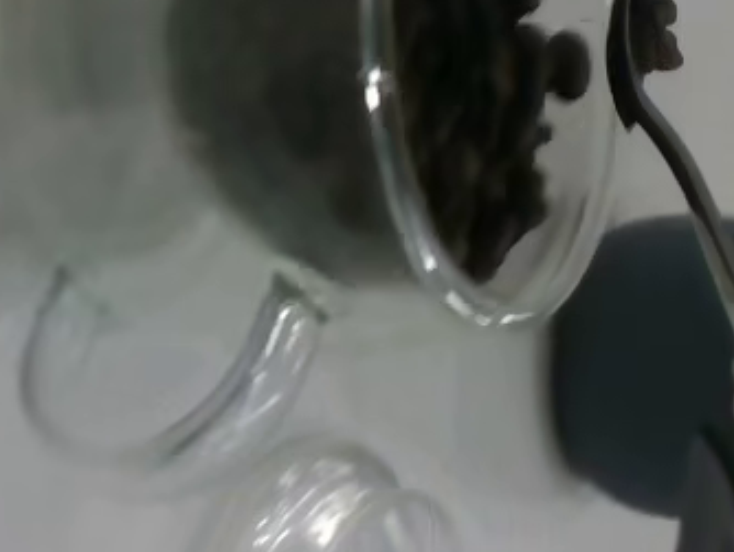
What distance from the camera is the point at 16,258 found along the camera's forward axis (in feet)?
0.729

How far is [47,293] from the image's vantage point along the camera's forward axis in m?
0.229

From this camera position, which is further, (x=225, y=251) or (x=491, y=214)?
(x=225, y=251)

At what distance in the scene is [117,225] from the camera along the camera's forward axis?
0.799 ft

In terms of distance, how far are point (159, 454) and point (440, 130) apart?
10.2 centimetres

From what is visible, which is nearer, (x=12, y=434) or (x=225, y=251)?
(x=12, y=434)

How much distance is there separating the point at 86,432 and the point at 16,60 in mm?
67

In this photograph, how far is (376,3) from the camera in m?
0.173

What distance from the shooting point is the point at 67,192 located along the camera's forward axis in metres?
0.232

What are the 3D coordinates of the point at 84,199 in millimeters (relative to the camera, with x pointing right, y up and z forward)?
(-50, 14, 235)

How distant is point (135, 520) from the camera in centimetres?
25.2

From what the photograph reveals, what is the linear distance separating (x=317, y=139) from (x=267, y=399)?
11.4 cm

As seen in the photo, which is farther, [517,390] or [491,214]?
[517,390]

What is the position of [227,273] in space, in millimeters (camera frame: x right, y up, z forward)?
(-28, 0, 273)

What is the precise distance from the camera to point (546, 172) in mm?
214

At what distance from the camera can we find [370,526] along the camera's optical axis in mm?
327

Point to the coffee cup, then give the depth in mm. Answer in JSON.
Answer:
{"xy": [258, 47], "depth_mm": 188}

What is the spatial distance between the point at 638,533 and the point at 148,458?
282mm
